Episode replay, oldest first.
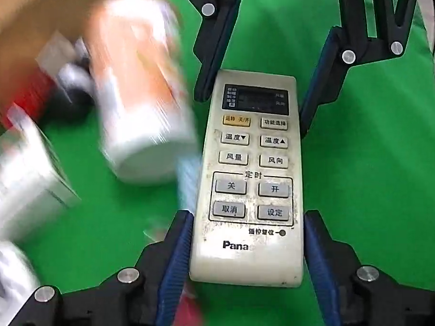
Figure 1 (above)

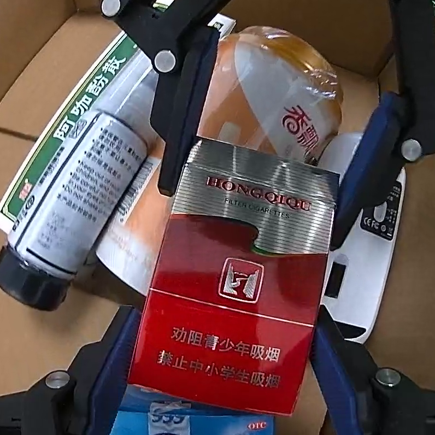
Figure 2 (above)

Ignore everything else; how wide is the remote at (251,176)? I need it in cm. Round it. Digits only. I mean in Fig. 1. 3
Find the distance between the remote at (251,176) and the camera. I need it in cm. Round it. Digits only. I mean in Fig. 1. 12
